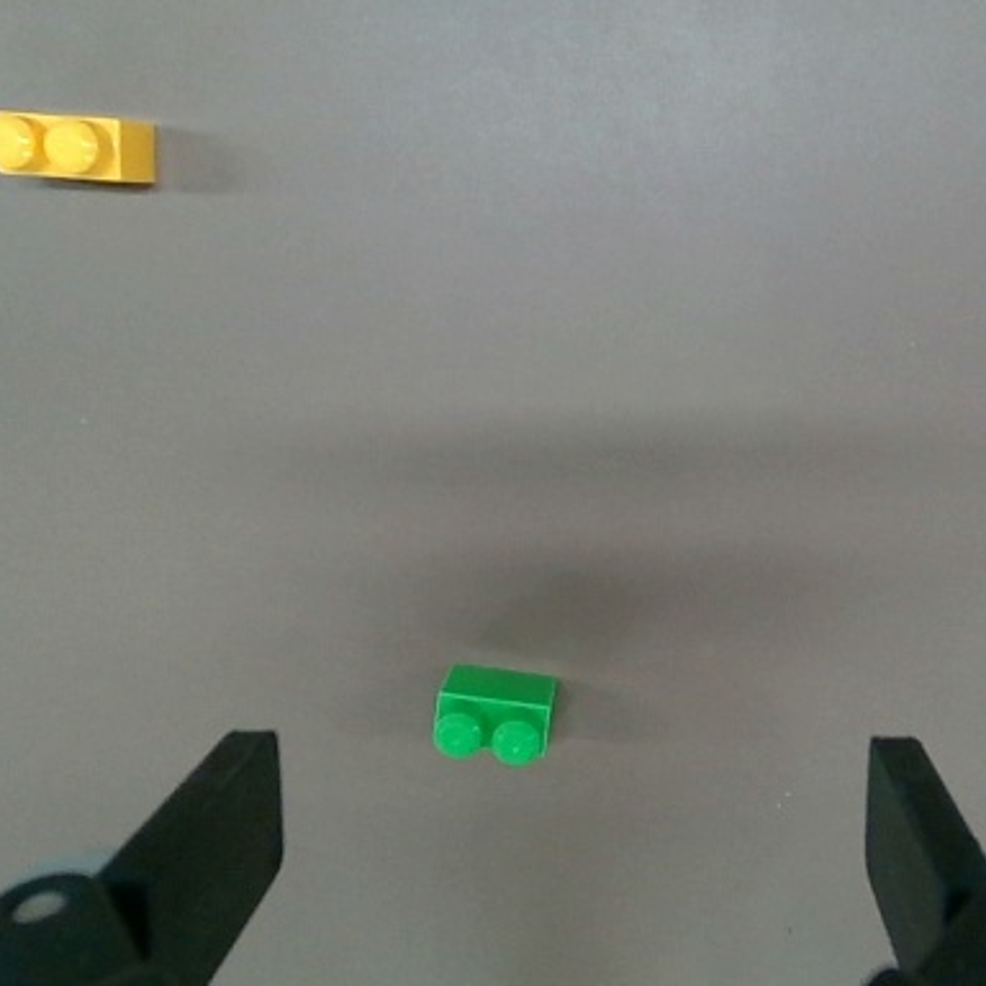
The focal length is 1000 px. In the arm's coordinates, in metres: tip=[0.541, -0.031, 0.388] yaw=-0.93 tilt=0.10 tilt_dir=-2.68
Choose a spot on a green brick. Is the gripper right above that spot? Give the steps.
Green brick: at (494, 712)
Where the gripper would land: (635, 363)
Gap right in the image ≈ -0.080 m
Gap up in the image ≈ -0.182 m
Image right, in the arm's axes = (cos(yaw), sin(yaw)) = (cos(-0.93), sin(-0.93)) = (0.598, -0.802)
Image up, in the arm's axes = (-sin(yaw), cos(yaw)) = (0.802, 0.598)
Move = gap right × image right + gap up × image up = -0.080 × (0.598, -0.802) + (-0.182) × (0.802, 0.598) = (-0.194, -0.045) m
Target = tip + move = (0.541, -0.031) + (-0.194, -0.045) = (0.347, -0.076) m
Distance to move = √((-0.194)² + (-0.045)²) = 0.199 m
Lined up (within 0.02 m)? 0.199 ≥ 0.02, so no
